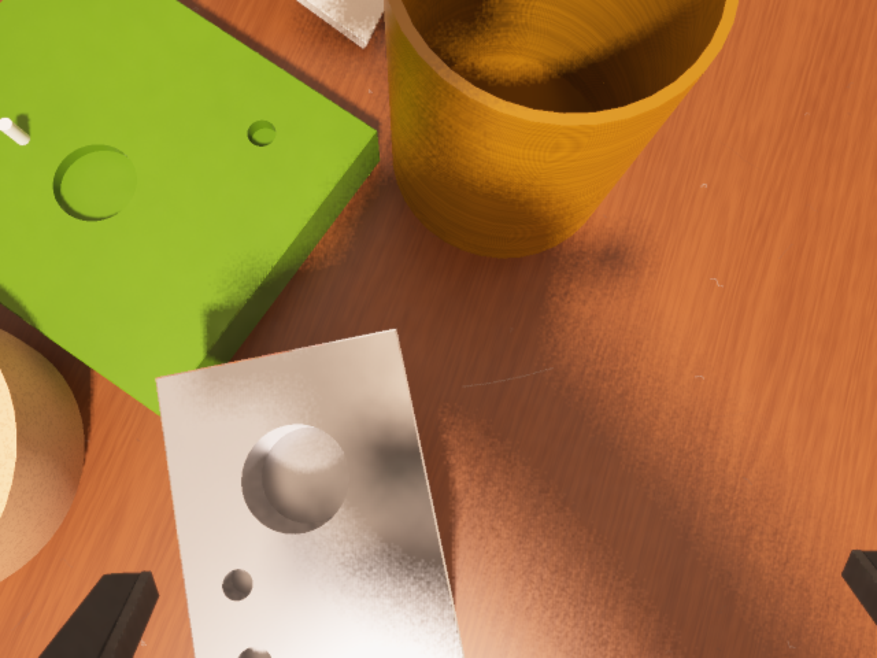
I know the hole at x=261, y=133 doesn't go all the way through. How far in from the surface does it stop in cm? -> 0.6
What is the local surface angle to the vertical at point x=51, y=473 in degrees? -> 4
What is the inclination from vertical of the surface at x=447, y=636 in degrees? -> 90
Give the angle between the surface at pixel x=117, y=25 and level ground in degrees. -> 0
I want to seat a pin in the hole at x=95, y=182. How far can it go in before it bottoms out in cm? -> 0.5
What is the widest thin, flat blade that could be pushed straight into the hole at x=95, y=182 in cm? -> 2.8
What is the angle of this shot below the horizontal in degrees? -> 79
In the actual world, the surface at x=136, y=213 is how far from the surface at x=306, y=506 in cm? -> 11.7
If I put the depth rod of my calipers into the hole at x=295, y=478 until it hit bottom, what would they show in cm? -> 2.3
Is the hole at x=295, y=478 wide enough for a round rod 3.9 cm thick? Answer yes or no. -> no
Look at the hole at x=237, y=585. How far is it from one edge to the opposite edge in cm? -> 0.8
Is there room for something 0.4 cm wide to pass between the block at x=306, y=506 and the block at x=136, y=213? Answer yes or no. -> yes
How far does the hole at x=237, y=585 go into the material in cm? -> 0.9
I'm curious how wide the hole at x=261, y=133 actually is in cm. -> 1.0
